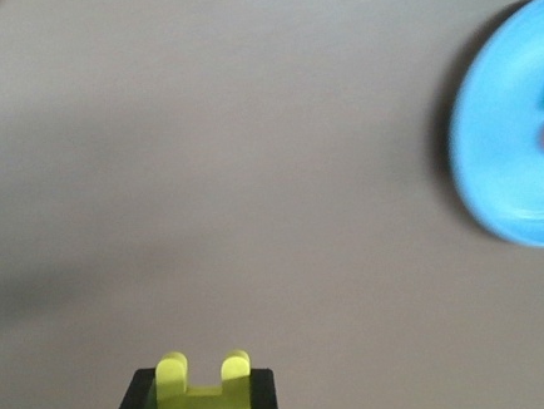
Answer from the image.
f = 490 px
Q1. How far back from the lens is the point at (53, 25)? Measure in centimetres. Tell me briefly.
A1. The point at (53, 25) is at a depth of 32.0 centimetres.

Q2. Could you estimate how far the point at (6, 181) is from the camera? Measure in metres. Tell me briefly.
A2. From where the picture was taken, the point at (6, 181) is about 0.344 metres away.

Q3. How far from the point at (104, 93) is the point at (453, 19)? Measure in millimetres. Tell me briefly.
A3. A string stretched from the point at (453, 19) to the point at (104, 93) would measure 258 millimetres.

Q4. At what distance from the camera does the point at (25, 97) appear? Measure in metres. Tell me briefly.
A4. From the viewpoint of this photo, the point at (25, 97) is 0.330 metres away.

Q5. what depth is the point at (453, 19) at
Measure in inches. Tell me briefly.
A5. Seen from the camera, the point at (453, 19) lies at a depth of 14.4 inches.

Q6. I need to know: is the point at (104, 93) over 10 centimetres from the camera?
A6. Yes.

